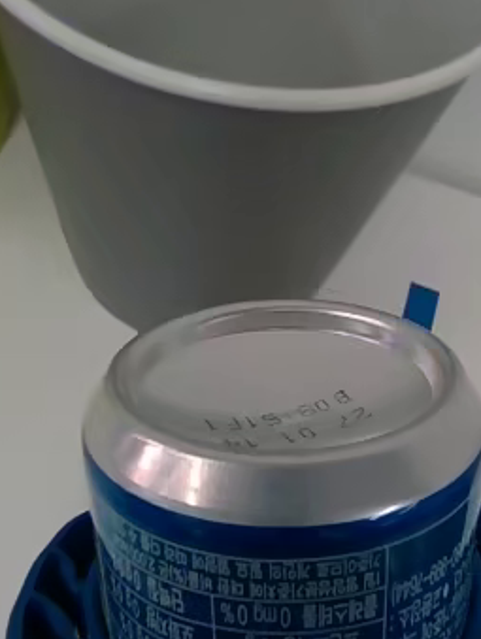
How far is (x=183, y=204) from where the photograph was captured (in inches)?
10.36

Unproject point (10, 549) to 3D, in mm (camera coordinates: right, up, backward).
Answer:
(-107, -107, -359)

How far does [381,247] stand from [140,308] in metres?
0.164

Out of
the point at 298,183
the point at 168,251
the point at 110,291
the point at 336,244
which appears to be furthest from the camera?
the point at 110,291

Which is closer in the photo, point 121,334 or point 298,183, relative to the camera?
point 298,183

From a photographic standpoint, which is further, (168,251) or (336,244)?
(336,244)

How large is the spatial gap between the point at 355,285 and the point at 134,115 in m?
0.253

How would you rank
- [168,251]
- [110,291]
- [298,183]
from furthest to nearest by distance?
[110,291] > [168,251] > [298,183]

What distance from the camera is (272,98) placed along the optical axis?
198mm

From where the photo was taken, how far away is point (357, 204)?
29.3cm

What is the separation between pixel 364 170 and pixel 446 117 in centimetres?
22.3

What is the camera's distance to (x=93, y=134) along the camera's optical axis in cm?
23.9

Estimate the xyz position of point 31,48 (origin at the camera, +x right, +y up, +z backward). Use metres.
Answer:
(-0.061, 0.079, -0.213)

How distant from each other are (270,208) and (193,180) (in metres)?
0.033

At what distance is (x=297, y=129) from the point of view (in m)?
0.211

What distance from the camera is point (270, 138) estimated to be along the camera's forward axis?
21.6cm

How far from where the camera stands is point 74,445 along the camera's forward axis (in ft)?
1.260

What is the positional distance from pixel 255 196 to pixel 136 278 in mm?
107

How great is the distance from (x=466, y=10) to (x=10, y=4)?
0.178m

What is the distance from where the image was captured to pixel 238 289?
0.335m

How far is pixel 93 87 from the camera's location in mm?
210

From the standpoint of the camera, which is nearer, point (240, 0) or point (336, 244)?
point (336, 244)

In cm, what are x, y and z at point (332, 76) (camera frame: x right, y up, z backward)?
(5.1, 13.5, -40.0)
